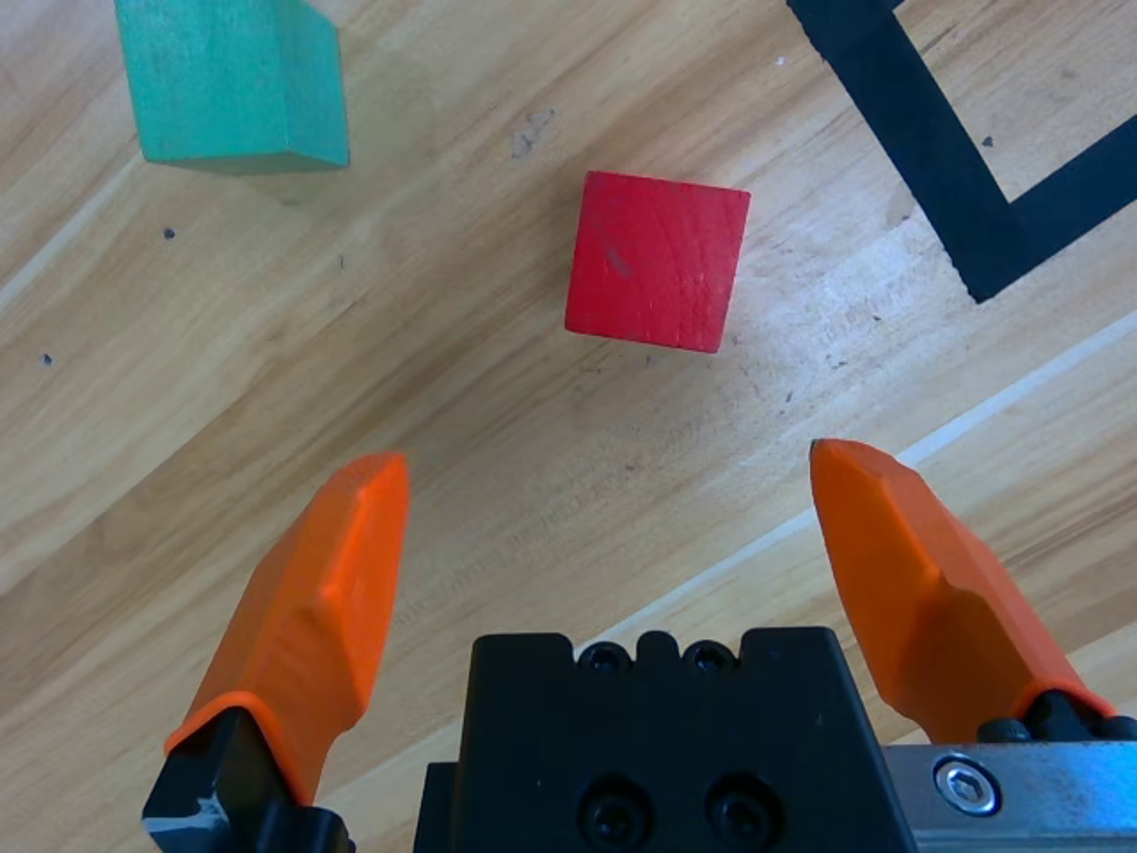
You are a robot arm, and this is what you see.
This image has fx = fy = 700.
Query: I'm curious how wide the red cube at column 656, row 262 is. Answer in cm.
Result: 4.0 cm
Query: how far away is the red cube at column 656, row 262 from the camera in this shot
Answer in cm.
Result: 17.1 cm
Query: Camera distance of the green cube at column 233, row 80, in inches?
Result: 6.7 in
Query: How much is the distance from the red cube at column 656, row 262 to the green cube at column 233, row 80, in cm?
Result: 11.3 cm
